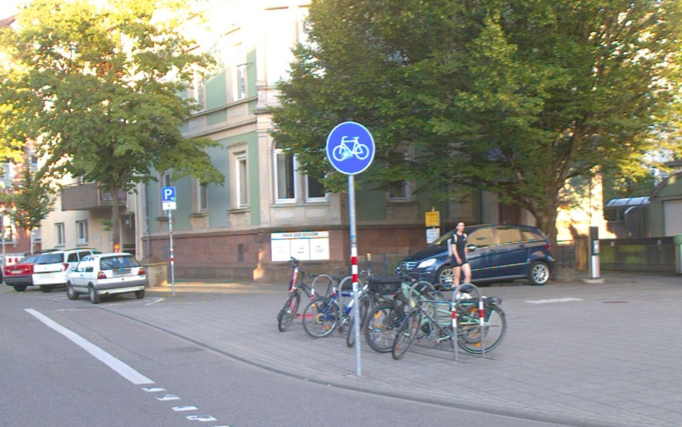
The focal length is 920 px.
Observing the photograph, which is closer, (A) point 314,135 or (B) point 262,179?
(A) point 314,135

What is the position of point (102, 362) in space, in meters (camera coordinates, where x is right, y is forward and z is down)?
(-3.52, 13.43, 2.09)

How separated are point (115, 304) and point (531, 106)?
13.6 m

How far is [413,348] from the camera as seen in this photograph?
12020mm

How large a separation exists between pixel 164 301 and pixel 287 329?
11914 mm

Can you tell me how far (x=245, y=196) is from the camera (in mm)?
36102

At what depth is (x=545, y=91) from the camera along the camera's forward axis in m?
23.7

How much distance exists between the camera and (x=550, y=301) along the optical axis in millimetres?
19755

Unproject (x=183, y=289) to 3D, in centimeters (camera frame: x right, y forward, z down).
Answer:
(-544, 3156, 249)

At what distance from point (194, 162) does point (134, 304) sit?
25.9 ft

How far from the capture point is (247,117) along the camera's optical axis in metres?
34.8

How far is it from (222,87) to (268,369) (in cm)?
2522

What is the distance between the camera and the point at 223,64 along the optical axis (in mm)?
36405

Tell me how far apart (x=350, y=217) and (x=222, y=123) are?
23.0ft

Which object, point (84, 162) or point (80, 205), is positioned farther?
point (80, 205)

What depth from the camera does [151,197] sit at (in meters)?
42.1

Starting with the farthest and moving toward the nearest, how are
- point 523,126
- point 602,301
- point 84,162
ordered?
point 84,162 > point 523,126 > point 602,301

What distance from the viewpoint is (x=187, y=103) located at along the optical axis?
36780mm

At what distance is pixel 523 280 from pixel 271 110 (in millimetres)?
10773

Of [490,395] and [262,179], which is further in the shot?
[262,179]

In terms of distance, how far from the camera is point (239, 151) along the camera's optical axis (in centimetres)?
3533

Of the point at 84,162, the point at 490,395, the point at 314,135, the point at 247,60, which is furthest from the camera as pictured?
the point at 247,60

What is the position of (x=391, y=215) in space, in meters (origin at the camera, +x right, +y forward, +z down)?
(1.84, 34.10, 0.07)
